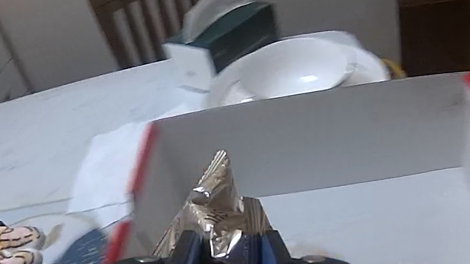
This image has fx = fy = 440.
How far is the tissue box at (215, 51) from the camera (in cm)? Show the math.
Real span ≈ 15.6 cm
Opposite edges: (177, 69), (275, 24)
Apparent span = √((275 - 177)² + (69 - 24)²) = 108 px
Depth = focal length · real span / apparent span = 440 · 15.6 / 108 = 63.6 cm
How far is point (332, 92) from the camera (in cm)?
34.5
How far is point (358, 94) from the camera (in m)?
0.343
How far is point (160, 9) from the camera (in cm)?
130.1
